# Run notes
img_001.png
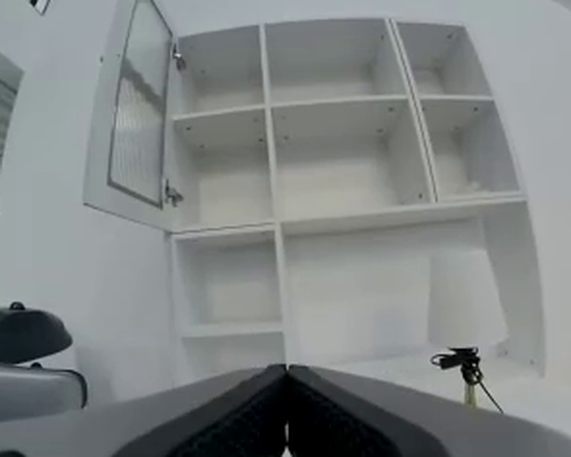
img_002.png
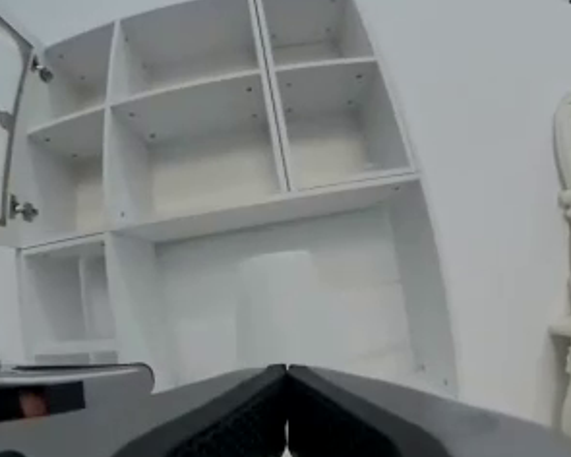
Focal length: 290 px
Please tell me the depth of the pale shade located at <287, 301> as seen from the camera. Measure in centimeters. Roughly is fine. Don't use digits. thirty-nine centimetres
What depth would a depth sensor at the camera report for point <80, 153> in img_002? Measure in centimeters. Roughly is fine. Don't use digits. eighty-five centimetres
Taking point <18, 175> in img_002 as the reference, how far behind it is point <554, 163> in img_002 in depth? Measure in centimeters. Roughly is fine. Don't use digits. twenty-seven centimetres
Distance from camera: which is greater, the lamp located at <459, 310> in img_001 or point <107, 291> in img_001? point <107, 291> in img_001
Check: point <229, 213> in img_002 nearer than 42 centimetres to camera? no
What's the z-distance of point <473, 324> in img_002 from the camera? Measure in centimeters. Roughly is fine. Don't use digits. eighty-three centimetres
